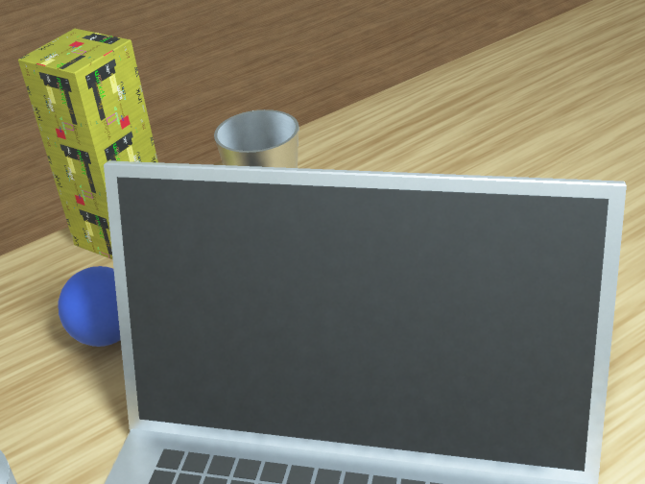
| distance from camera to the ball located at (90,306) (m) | 0.724 |
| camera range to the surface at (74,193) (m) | 0.838 |
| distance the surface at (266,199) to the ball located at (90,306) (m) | 0.217 |
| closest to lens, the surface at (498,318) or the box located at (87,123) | surface at (498,318) |
